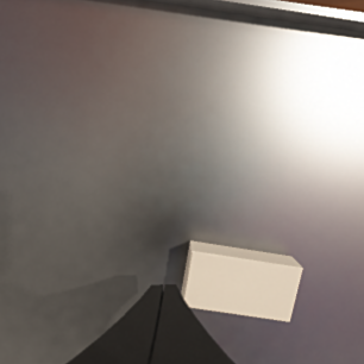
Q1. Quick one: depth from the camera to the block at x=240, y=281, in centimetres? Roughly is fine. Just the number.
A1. 13

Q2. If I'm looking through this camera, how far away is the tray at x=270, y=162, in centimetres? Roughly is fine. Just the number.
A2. 14

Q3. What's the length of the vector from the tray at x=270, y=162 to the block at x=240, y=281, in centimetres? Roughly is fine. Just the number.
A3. 5

